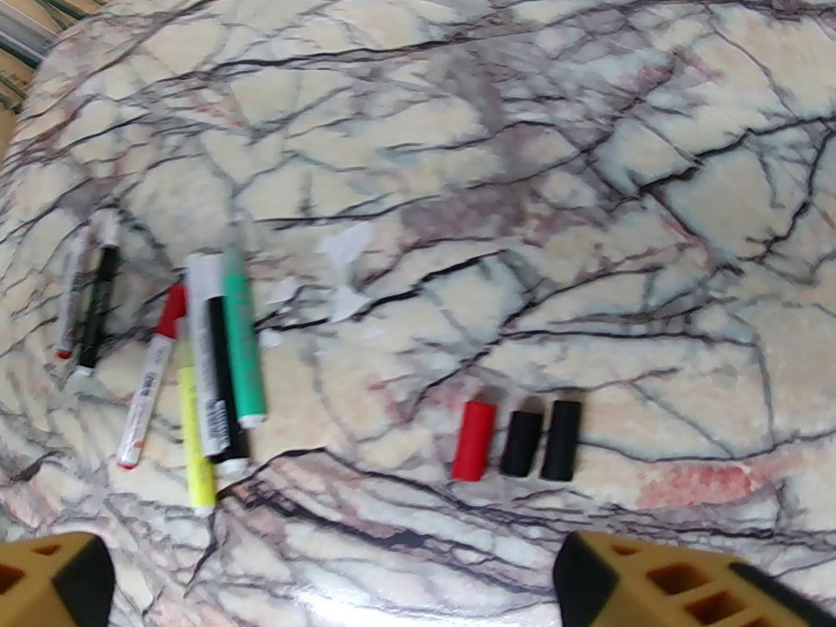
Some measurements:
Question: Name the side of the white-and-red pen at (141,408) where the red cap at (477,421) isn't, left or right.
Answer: left

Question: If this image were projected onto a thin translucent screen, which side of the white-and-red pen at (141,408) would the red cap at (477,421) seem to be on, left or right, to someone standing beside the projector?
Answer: right

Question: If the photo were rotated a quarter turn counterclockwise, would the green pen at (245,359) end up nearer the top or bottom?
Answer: bottom

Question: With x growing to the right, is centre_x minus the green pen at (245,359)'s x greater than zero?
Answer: yes

